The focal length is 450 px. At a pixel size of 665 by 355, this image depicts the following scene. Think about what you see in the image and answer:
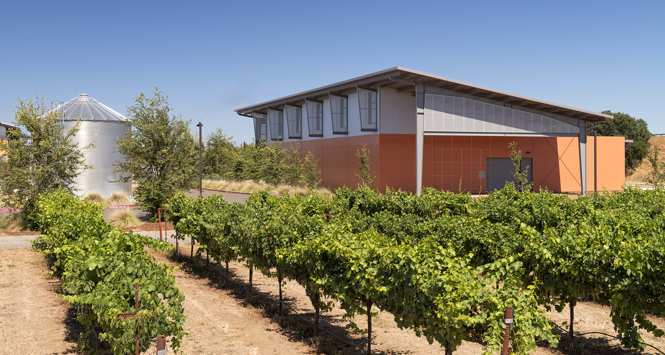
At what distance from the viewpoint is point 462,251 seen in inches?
374

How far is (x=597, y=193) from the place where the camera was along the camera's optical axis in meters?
18.0

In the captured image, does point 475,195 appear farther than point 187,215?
Yes

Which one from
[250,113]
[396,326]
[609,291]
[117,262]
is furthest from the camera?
[250,113]

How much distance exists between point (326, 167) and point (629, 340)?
2760cm

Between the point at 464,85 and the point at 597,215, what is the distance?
1711cm

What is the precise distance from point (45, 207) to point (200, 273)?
4.23 meters

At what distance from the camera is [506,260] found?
17.7 ft

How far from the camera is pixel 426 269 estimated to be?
524 centimetres

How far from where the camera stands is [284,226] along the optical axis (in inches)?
327

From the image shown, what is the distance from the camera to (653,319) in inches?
351

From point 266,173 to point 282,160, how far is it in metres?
1.68

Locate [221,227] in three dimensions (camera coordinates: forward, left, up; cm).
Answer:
(1027, 252, -113)

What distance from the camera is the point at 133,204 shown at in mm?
26953

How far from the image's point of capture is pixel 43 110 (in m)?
18.2

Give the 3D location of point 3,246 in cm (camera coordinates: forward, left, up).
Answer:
(1519, 1104, -230)

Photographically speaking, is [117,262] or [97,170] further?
[97,170]

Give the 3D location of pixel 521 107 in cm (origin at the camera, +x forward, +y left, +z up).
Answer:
(2820, -1179, 439)

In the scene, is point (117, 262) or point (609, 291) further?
point (609, 291)

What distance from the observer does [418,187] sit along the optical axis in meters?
26.1

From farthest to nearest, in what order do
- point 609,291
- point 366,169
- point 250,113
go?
point 250,113, point 366,169, point 609,291

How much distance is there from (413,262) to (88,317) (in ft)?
13.3

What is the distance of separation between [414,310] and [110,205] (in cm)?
2558
